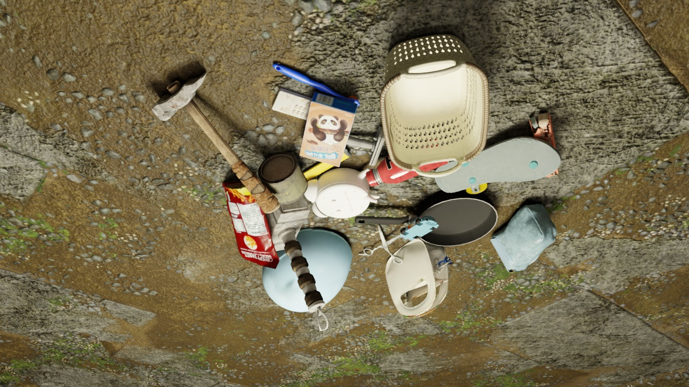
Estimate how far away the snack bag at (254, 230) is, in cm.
113.9
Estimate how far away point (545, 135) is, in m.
1.03
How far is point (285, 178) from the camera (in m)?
1.03
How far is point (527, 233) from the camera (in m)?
1.21
